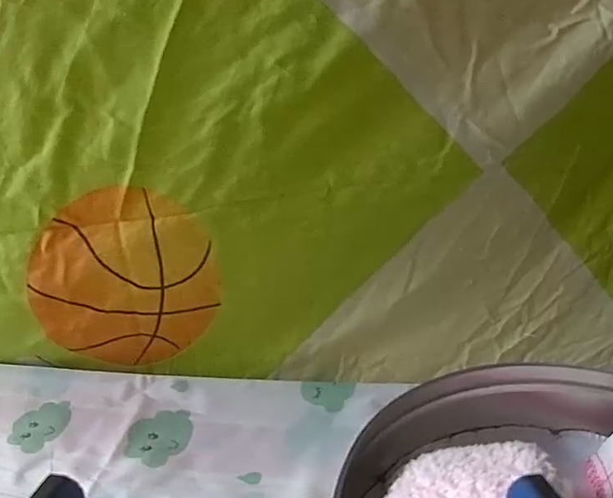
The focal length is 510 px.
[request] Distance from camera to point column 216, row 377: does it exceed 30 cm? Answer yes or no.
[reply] yes
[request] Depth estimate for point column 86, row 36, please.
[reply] around 28.4 cm
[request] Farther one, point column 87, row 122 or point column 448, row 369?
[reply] point column 448, row 369
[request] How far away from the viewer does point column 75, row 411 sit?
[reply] around 33.0 cm
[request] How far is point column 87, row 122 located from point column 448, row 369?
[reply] around 32.1 cm
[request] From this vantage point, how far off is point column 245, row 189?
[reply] around 31.7 cm
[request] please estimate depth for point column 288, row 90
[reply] around 29.6 cm
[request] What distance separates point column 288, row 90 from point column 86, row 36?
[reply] around 13.5 cm
